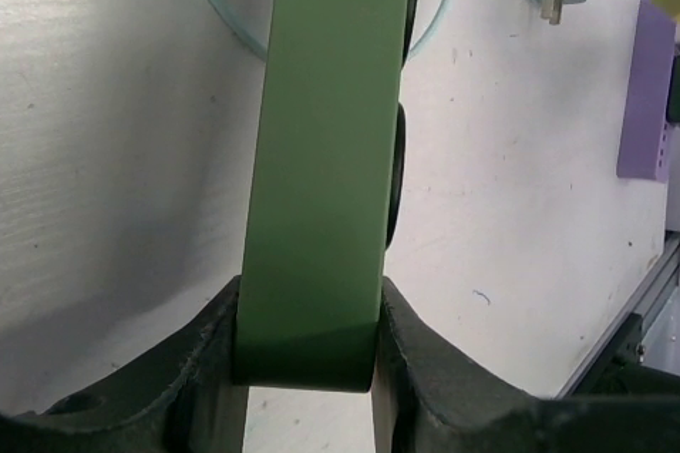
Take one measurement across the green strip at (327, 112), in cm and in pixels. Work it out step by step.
True size: about 2.7 cm
Endpoints: (262, 107), (396, 119)
Apparent size = sqrt((396 - 262)^2 + (119 - 107)^2) = 135 px
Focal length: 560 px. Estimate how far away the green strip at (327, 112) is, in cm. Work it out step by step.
Distance = focal length * true size / apparent size = 560 * 2.7 / 135 = 11.2 cm
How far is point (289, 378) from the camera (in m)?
0.11
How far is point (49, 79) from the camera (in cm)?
12.8
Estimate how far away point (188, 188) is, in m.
0.16
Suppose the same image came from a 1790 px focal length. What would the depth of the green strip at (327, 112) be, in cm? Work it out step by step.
Distance = focal length * true size / apparent size = 1790 * 2.7 / 135 = 35.8 cm
